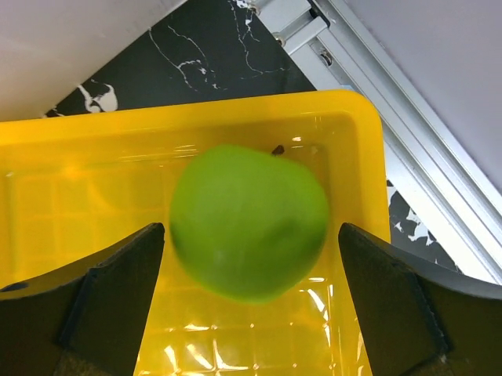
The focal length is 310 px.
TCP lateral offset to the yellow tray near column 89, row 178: left 11 centimetres
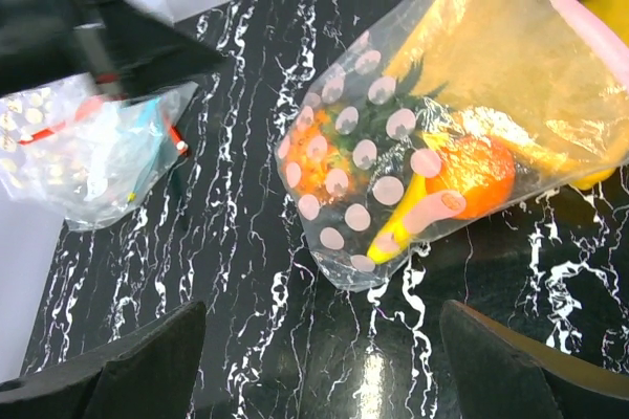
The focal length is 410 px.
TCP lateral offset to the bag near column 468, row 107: right 12 centimetres
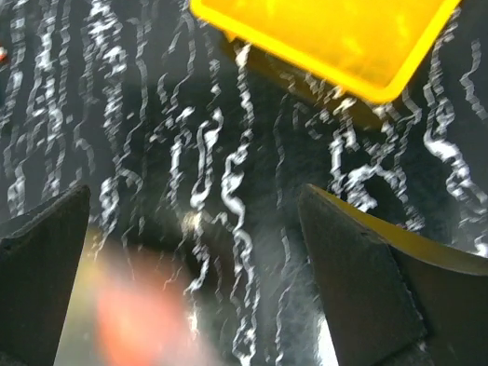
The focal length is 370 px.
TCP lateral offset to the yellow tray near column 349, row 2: right 18 centimetres
